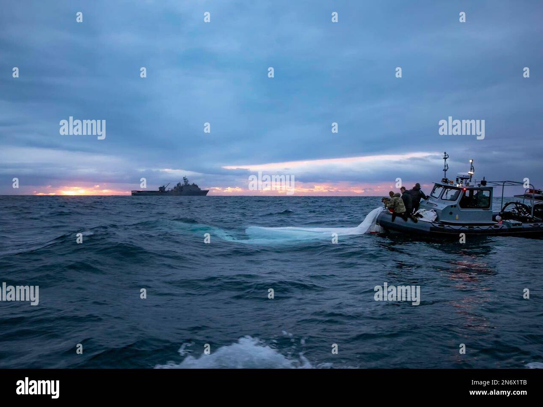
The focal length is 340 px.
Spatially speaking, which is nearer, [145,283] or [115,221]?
[145,283]

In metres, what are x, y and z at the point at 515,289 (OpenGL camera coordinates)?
(7.87, -2.78, -11.13)

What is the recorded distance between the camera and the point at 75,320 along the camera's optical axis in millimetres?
8147

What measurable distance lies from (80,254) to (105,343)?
9404mm

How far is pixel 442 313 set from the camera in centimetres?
872

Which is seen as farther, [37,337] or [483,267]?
[483,267]

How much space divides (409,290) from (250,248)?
9.53 metres

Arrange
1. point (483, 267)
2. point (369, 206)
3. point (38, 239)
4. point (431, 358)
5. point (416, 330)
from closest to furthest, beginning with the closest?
point (431, 358), point (416, 330), point (483, 267), point (38, 239), point (369, 206)

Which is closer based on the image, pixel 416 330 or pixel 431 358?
pixel 431 358

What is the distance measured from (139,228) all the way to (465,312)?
22.8 meters

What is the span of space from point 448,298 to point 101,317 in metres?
9.43

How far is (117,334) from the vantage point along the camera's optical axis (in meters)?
7.31

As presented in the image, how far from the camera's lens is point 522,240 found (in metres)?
20.6

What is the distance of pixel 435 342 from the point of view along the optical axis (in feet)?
23.1

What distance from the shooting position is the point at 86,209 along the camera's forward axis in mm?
53779

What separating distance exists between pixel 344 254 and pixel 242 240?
22.8ft

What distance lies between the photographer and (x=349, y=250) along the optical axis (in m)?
17.5

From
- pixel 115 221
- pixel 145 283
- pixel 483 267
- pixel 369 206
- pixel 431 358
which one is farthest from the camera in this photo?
pixel 369 206

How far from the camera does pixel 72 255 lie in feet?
48.1

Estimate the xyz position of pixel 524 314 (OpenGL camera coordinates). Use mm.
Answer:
(6364, -2808, -8664)

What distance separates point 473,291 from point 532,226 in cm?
1432

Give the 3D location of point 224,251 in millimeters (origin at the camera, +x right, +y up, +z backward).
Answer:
(-2421, -2480, -17561)

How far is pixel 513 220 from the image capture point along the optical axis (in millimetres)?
22532
